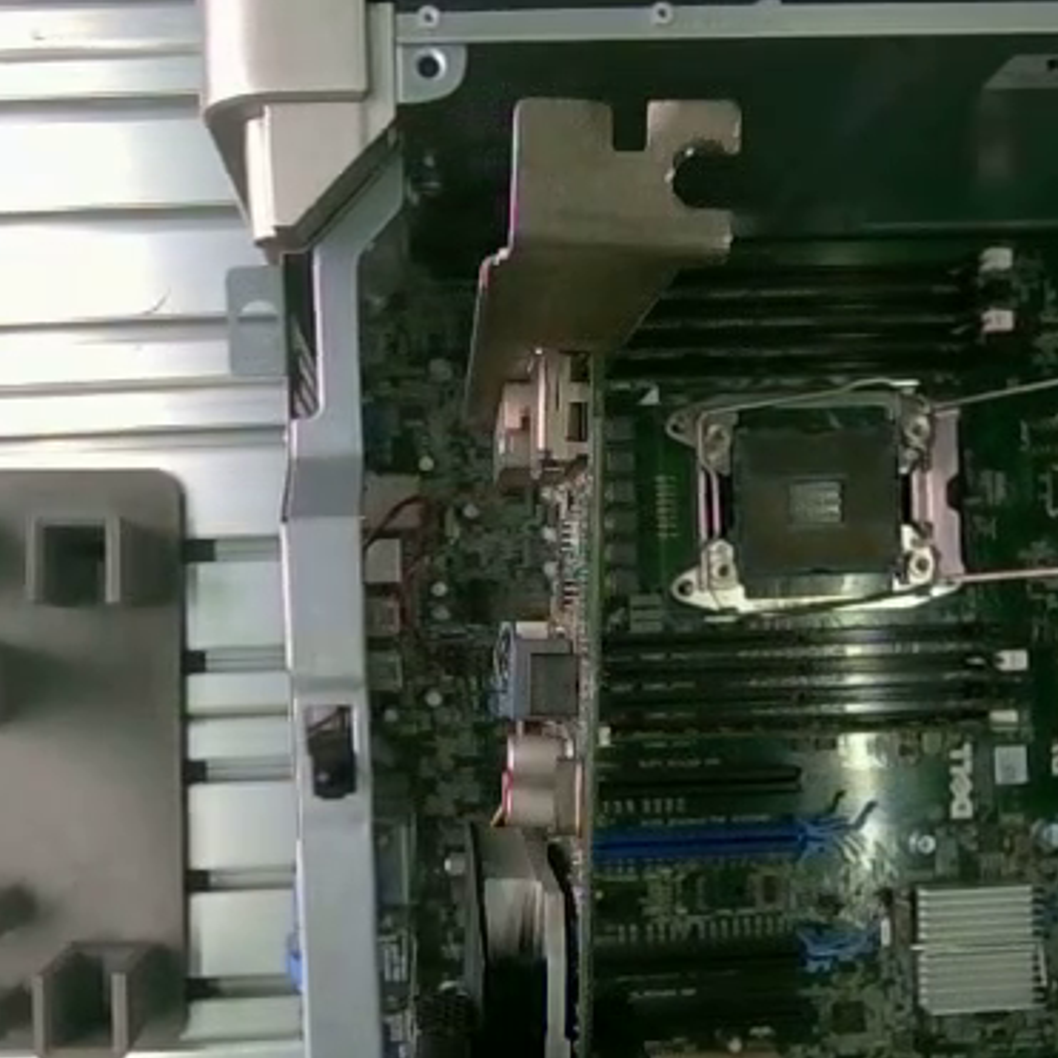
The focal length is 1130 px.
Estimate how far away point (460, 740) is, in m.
0.39
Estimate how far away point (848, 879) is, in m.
0.40
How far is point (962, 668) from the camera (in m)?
0.39
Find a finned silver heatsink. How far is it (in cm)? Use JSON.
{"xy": [976, 931], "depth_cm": 39.3}
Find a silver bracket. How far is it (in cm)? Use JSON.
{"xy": [603, 232], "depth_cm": 11.3}
